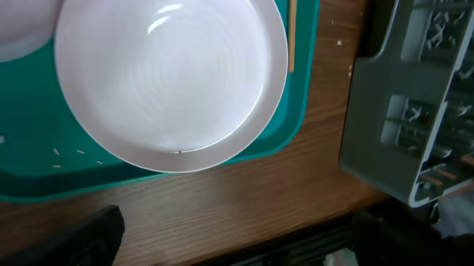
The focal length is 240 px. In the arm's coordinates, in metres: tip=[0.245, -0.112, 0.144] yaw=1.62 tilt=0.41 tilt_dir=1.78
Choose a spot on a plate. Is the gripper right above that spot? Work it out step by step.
Plate: pixel (171, 82)
Where the gripper would land: (172, 112)
Error right in the image: about 0.002 m
Error up in the image: about 0.028 m
Image right, in the arm's axes = (cos(yaw), sin(yaw)) = (cos(1.62), sin(1.62)) = (-0.049, 0.999)
Image up, in the arm's axes = (-sin(yaw), cos(yaw)) = (-0.999, -0.049)
Move = error right * image right + error up * image up = 0.002 * (-0.049, 0.999) + 0.028 * (-0.999, -0.049) = (-0.028, 0.001) m
Target = tip + move = (0.245, -0.112) + (-0.028, 0.001) = (0.217, -0.111) m
Length of the move = sqrt((-0.028)^2 + 0.001^2) = 0.028 m
Lined up (within 0.02 m)? 0.028 >= 0.02, so no
